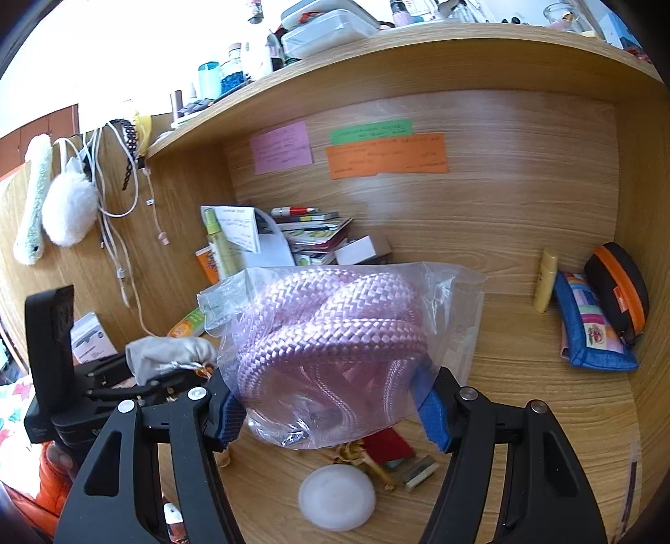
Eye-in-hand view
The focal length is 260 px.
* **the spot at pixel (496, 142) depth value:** 29 centimeters.
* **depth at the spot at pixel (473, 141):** 31 centimeters.
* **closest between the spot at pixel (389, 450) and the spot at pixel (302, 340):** The spot at pixel (302, 340).
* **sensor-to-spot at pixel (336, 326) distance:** 7 centimeters.
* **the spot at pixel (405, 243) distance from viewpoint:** 45 centimeters.
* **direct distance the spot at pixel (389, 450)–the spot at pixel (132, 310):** 47 centimeters.
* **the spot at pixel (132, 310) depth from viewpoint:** 37 centimeters.
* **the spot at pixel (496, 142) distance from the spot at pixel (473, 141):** 4 centimeters.
